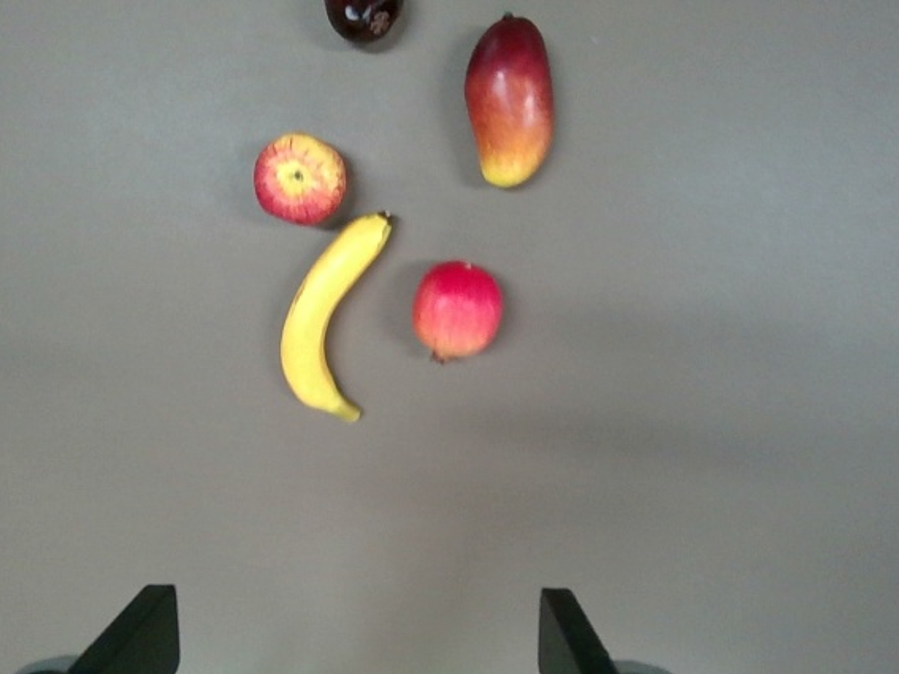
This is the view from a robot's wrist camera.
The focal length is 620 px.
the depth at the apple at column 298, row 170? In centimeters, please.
47.7
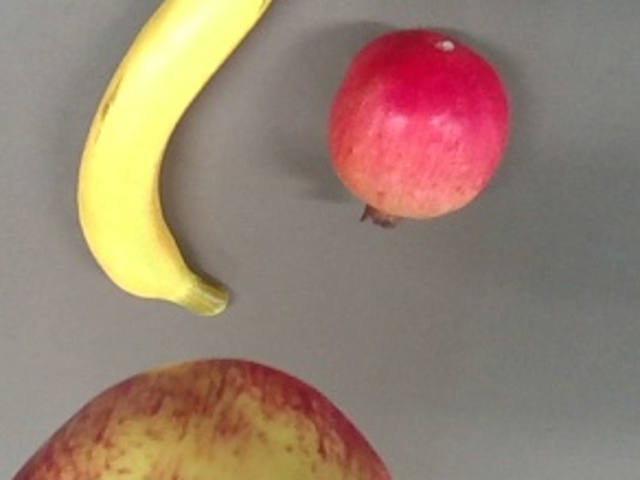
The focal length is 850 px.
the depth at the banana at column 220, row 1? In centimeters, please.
35.4
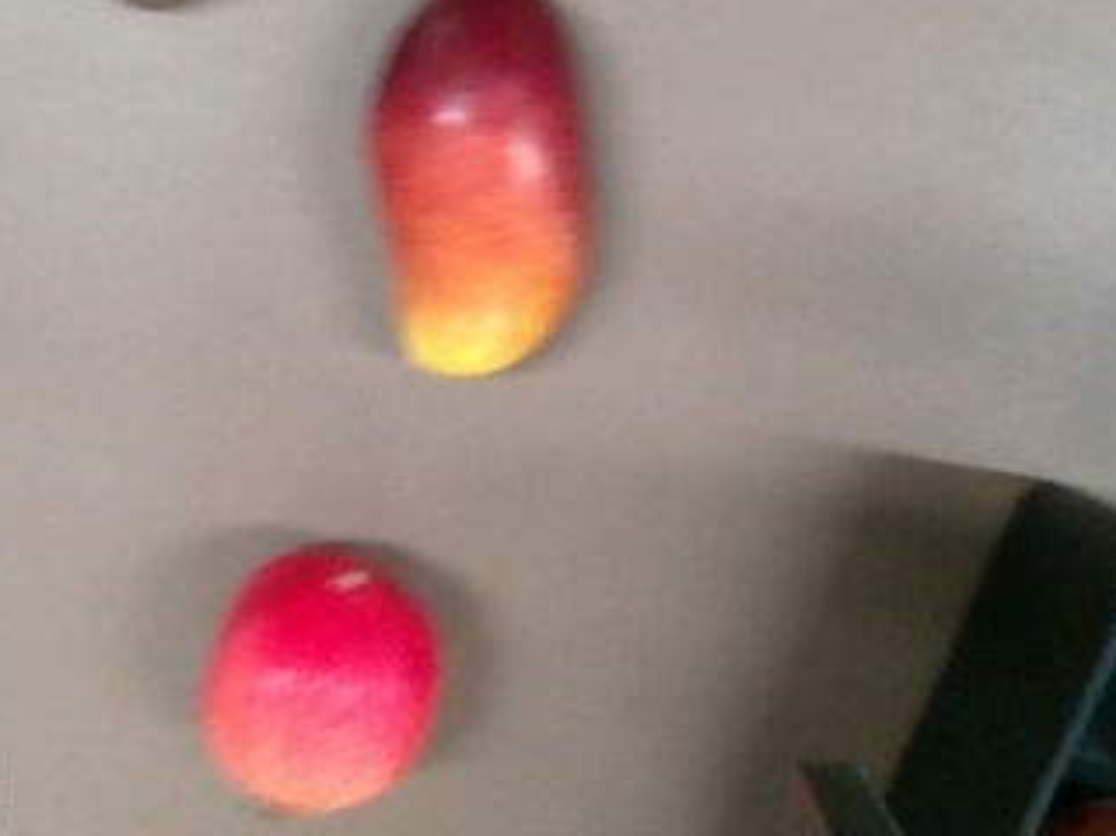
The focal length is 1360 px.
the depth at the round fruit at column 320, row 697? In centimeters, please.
40.3
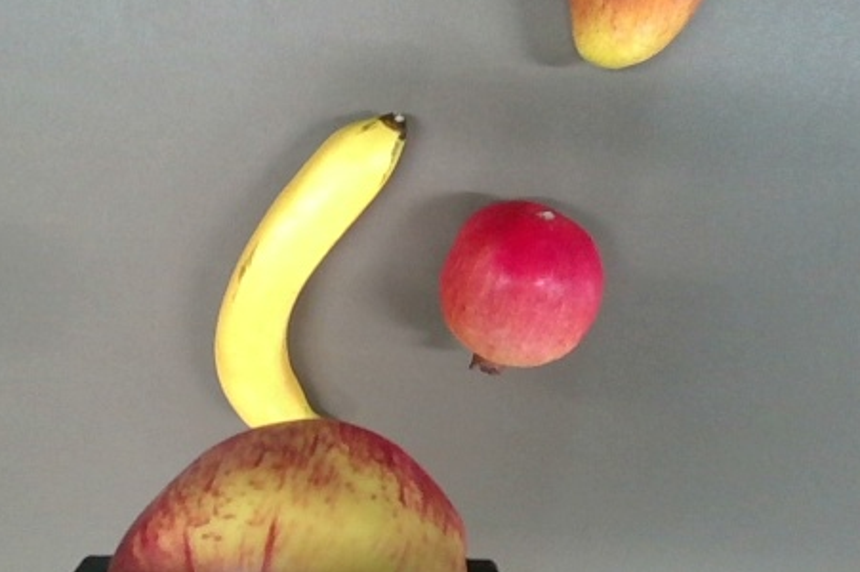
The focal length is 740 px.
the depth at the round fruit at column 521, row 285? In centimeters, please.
33.0
